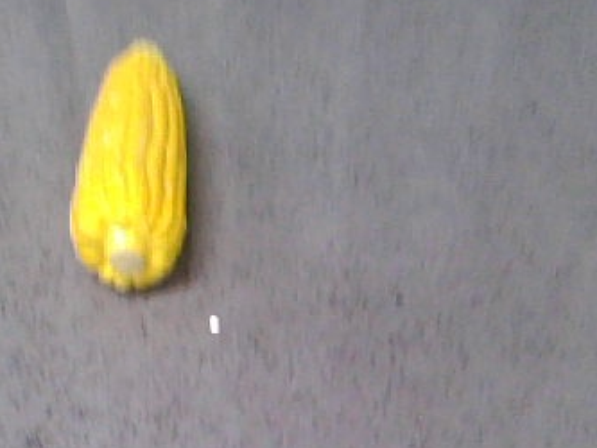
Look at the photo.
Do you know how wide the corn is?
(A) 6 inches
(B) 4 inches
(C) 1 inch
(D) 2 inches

(D)

